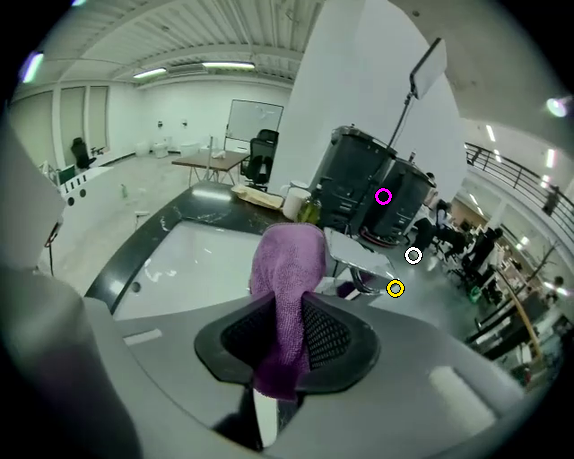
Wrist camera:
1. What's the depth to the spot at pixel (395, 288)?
~103 cm
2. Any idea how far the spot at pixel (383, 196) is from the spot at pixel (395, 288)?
~100 cm
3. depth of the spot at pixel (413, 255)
~158 cm
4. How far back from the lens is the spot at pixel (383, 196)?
~138 cm
